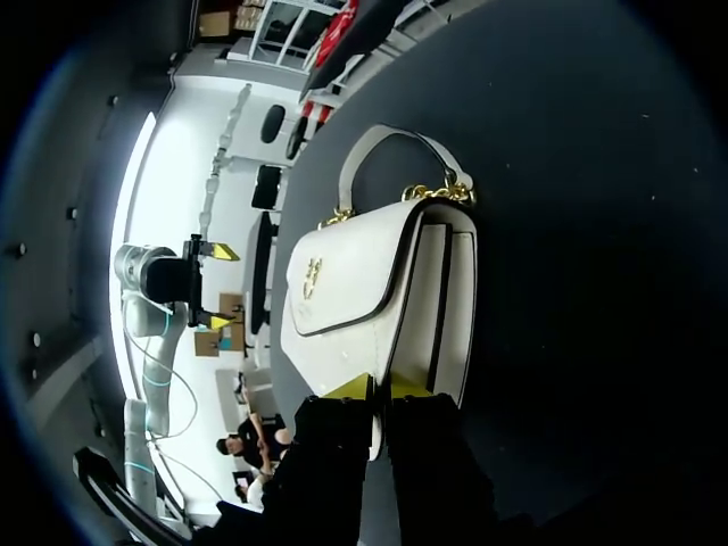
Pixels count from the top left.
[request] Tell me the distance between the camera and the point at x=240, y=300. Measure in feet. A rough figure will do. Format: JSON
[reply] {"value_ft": 7}
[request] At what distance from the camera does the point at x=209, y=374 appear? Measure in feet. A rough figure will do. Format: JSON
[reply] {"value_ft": 7}
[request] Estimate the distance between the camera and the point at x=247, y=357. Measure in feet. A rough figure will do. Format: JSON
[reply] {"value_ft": 8}
